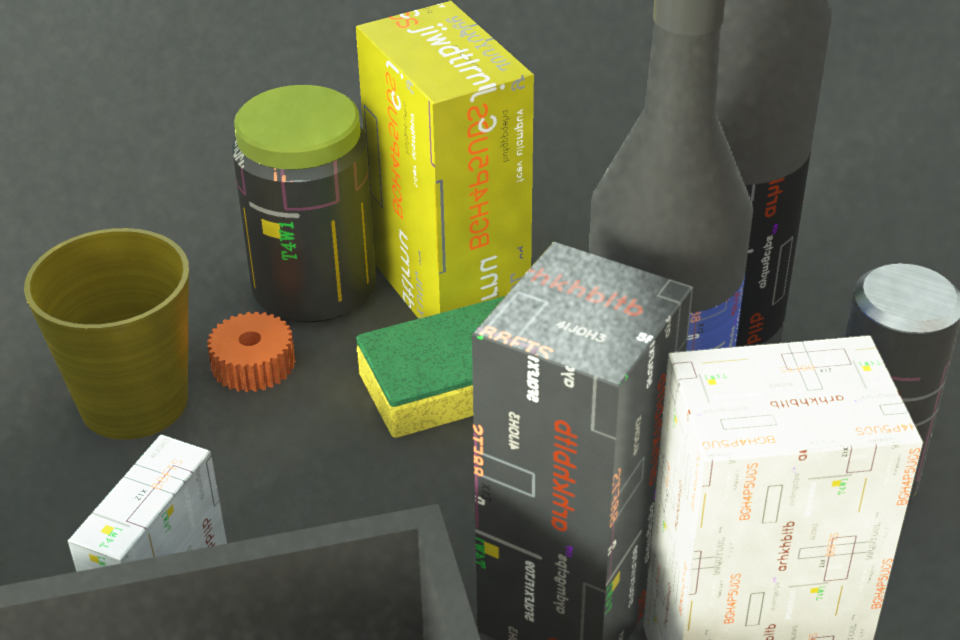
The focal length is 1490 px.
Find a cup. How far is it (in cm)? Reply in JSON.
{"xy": [124, 357], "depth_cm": 79.9}
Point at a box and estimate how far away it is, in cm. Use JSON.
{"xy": [778, 493], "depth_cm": 59.4}
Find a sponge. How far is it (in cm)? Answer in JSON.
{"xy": [422, 368], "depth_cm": 84.7}
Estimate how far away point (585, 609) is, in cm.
68.5
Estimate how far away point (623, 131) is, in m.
1.093
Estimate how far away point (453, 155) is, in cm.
82.5
